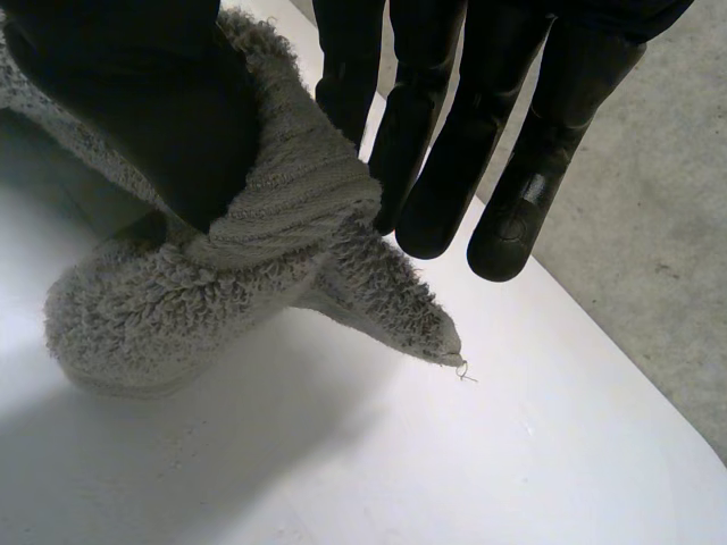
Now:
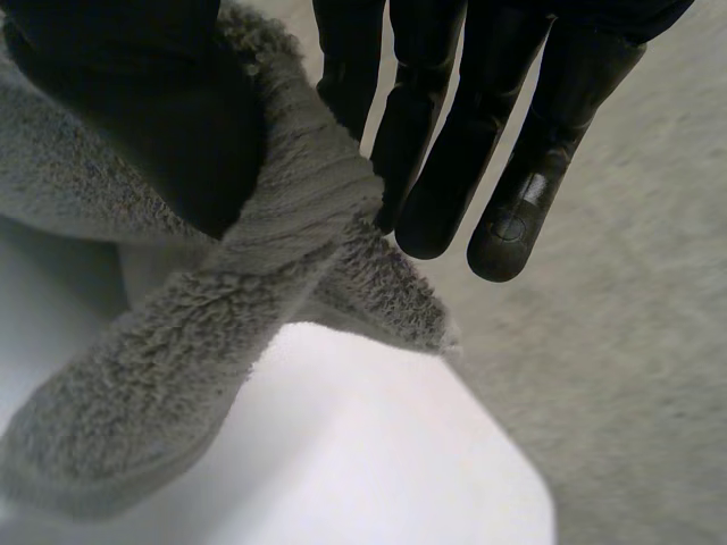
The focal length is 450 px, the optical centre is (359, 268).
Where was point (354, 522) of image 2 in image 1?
[537, 481]
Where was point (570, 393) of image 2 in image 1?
out of view
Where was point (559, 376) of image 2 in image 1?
out of view
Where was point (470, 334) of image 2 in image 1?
[620, 279]
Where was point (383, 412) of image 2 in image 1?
[540, 360]
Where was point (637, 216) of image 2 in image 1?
out of view
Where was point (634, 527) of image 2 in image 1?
out of view
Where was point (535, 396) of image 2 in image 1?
[706, 351]
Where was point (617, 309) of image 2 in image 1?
out of view
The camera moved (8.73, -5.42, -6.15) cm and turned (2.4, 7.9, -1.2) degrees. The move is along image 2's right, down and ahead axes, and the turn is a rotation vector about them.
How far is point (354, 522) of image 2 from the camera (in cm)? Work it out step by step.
Same point in image 1: (537, 481)
Lens distortion: small
With the camera's turn undone = (537, 481) rotated by (-2.4, -7.9, 1.2) degrees = (467, 498)
Shift in x = 467 - 354 = 113 px
Pixels from centre = 467 - 359 = 108 px
Depth = (focal length × move right - pixels from centre × move ahead) / shift = (450 × 8.73 - 108 × (-6.15)) / 113 = (3928.5 - (-664.2)) / 113 = 4592.7 / 113 = 40.6 cm
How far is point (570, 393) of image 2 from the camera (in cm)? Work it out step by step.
Same point in image 1: out of view, so can't triangulate
Depth by eye ≈ 63.6 cm
